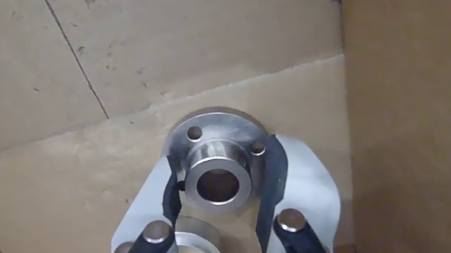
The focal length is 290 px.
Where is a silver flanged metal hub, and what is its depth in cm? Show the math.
Location: (218, 146)
Edge pixels: (207, 210), (220, 107)
Size in pixels = √((220 − 207)² + (210 − 107)²) = 104 px
Actual size ≈ 4.9 cm
Depth = focal length × actual size / size in pixels = 290 × 4.9 / 104 = 13.7 cm
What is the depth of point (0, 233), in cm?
17.0
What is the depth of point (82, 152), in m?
0.142
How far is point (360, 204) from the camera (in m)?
0.144
